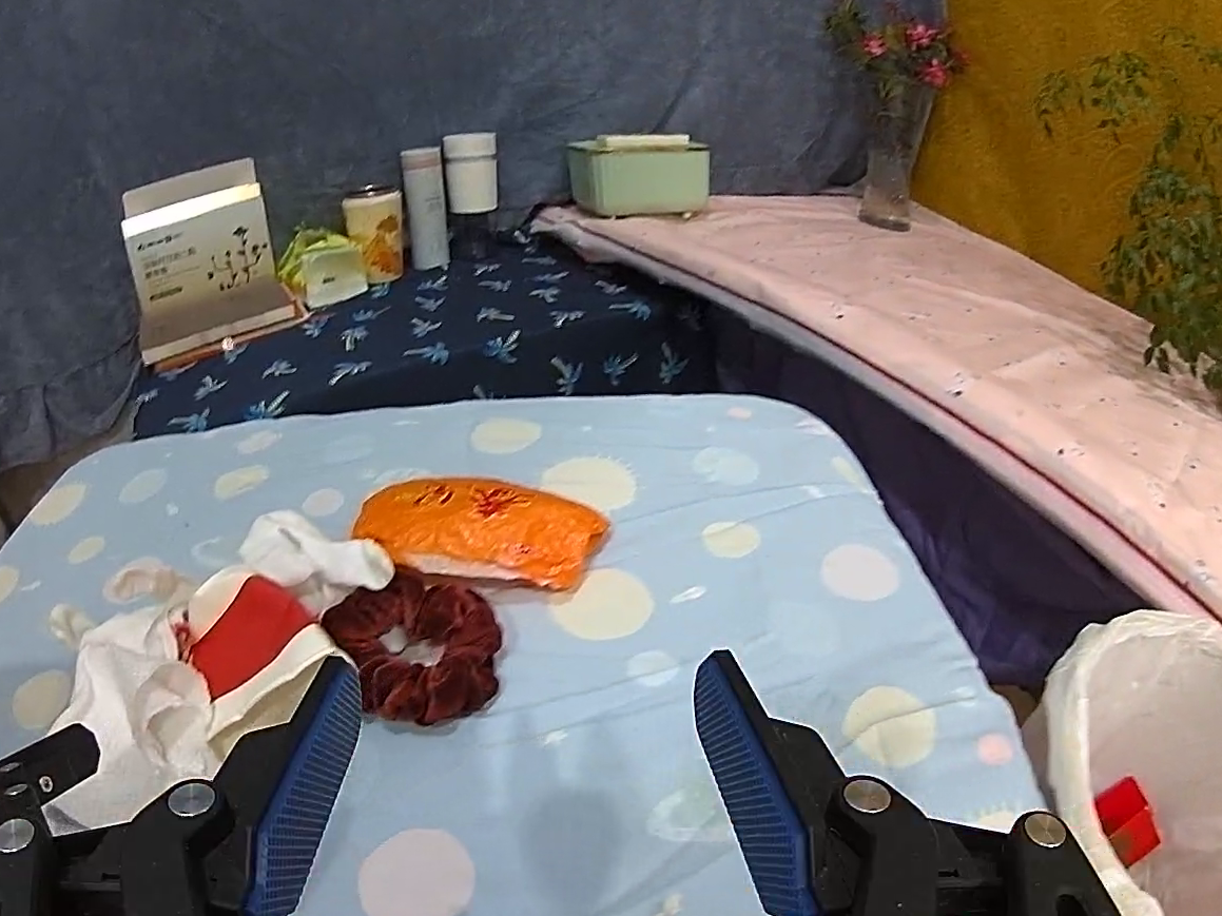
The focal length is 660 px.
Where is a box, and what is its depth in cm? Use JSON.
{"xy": [198, 242], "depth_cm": 78.2}
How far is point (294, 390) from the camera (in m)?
0.64
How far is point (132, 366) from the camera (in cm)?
82.5
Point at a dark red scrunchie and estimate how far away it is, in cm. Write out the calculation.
Pixel: (432, 614)
Edge pixels: (391, 582), (457, 717)
Size in pixels = sqrt((457 - 391)^2 + (717 - 582)^2) = 150 px
True size: about 6.8 cm
Depth = focal length * true size / size in pixels = 660 * 6.8 / 150 = 29.9 cm
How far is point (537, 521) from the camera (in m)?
0.35
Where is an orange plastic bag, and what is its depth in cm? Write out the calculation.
Pixel: (462, 527)
Edge pixels: (359, 512), (598, 544)
Size in pixels = sqrt((598 - 359)^2 + (544 - 512)^2) = 241 px
True size: about 13.6 cm
Depth = focal length * true size / size in pixels = 660 * 13.6 / 241 = 37.2 cm
